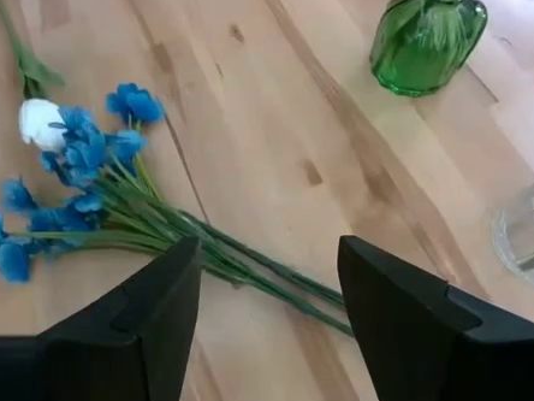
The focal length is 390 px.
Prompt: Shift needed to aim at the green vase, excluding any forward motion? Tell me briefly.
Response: It needs 11.0 cm to the right and 7.0 cm up.

